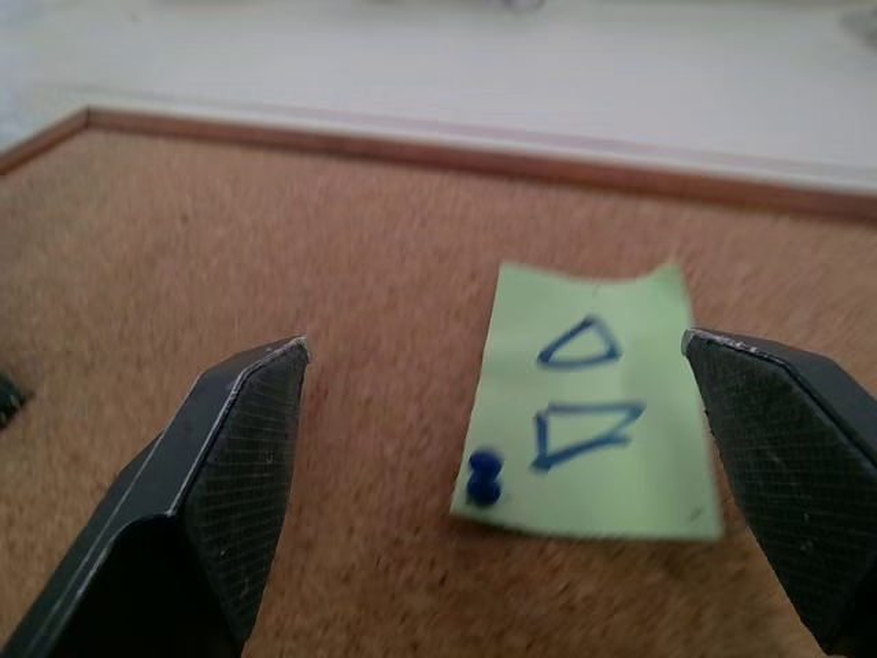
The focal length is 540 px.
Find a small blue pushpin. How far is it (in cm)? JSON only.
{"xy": [483, 477], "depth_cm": 11.4}
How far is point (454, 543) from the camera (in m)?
0.107
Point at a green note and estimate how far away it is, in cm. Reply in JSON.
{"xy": [591, 411], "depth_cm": 12.6}
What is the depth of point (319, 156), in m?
0.232
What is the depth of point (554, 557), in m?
0.104
